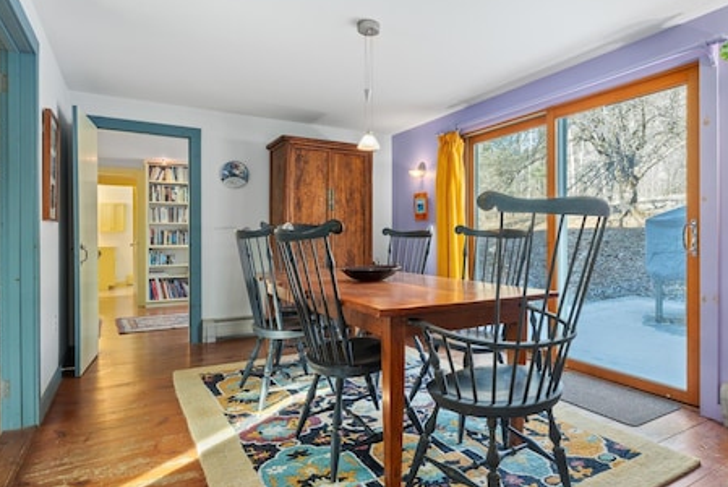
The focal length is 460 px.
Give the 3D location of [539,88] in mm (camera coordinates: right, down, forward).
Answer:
(1380, -1202, 3569)

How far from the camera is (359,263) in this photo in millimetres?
4890

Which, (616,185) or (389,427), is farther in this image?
(616,185)

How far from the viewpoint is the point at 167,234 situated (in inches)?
295

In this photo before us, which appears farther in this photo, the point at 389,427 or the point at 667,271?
the point at 667,271

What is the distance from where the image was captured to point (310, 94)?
4201mm

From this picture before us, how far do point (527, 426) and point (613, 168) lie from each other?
1921 millimetres

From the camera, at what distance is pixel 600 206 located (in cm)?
141

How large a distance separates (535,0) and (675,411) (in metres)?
2.41

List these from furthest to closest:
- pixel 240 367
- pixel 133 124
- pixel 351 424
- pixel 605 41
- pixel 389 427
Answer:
pixel 133 124 → pixel 240 367 → pixel 605 41 → pixel 351 424 → pixel 389 427

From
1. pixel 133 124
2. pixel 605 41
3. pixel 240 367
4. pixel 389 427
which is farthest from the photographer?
pixel 133 124

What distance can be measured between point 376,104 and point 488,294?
291 cm

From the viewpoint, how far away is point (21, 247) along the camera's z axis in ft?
8.32

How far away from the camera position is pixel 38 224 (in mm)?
2582

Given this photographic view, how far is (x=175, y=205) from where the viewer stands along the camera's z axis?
293 inches

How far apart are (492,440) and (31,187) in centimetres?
256

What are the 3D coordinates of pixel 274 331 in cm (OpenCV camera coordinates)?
(-50, 51, 269)

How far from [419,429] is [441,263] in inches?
105

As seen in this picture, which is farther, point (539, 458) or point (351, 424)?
point (351, 424)

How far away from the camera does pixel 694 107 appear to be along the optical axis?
2.56 m

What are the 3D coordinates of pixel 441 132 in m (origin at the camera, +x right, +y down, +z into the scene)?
(0.81, -1.12, 4.73)

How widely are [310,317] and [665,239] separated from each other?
226 cm

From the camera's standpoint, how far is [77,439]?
236cm
